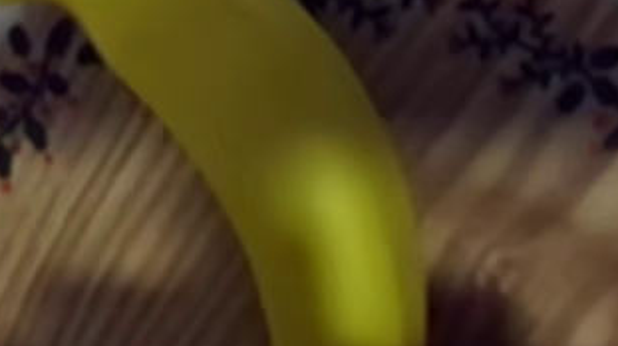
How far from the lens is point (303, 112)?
144 millimetres

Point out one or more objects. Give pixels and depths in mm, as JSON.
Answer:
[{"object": "round wooden board", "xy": [579, 261], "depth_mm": 175}, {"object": "yellow banana", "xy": [279, 201], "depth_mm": 145}]

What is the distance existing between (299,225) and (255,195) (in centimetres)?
1.0

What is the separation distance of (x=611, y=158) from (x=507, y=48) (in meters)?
0.035

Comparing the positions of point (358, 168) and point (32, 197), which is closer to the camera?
point (358, 168)

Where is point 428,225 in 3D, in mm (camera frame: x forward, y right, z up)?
(179, 28, -12)

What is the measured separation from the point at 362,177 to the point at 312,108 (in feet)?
0.054

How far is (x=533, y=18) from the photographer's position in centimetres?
16.4

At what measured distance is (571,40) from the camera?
164 millimetres

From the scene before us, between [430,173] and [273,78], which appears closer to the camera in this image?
[273,78]

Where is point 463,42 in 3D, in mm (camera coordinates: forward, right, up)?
(167, 34, 29)

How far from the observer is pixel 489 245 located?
0.178 meters

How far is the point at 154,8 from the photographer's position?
14.6cm

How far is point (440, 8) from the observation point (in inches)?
6.51

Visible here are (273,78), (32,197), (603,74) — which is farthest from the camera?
(32,197)

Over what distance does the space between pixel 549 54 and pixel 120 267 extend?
116 mm

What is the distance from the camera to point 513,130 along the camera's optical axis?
170 millimetres

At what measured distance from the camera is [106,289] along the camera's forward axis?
190mm
